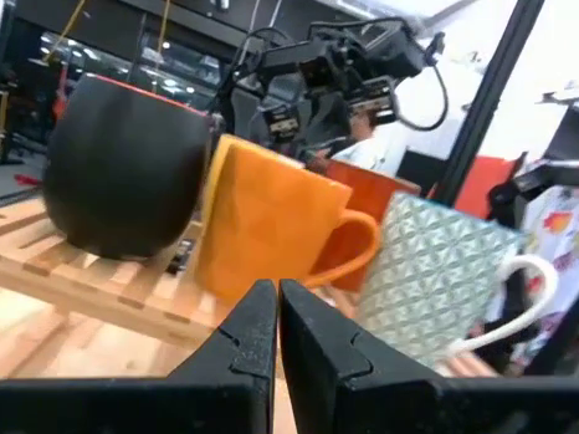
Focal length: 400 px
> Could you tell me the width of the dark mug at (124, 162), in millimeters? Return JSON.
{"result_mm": 100}
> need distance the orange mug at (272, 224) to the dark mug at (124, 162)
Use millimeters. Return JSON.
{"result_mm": 96}
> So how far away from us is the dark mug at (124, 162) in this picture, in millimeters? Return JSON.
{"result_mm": 238}
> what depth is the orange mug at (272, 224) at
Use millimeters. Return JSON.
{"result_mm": 247}
